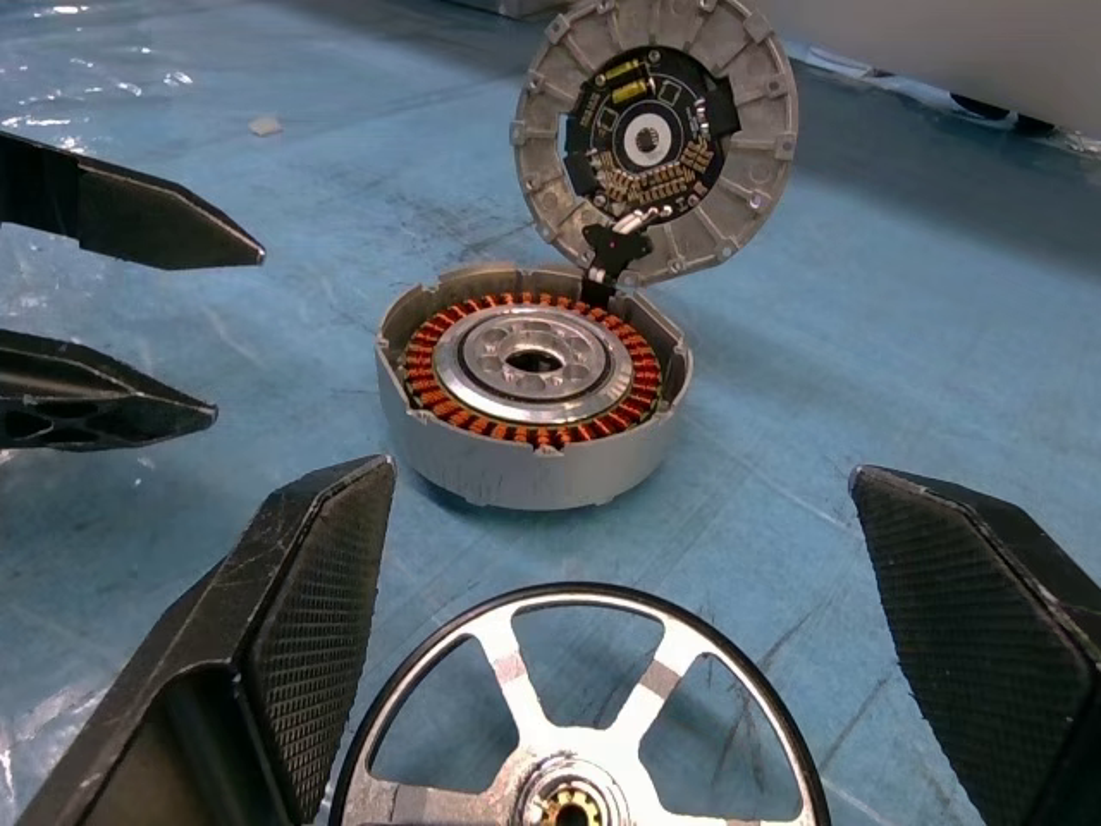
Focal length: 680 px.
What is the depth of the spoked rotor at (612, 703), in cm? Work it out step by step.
Physical size ≈ 7.4 cm
Edge pixels: (375, 703), (781, 703)
Size in pixels = 781 − 375 = 406 px
Depth = focal length × physical size ÷ size in pixels = 680 × 7.4 ÷ 406 = 12.4 cm
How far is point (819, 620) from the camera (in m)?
0.175
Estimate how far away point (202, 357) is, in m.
0.238
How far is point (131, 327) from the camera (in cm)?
24.8
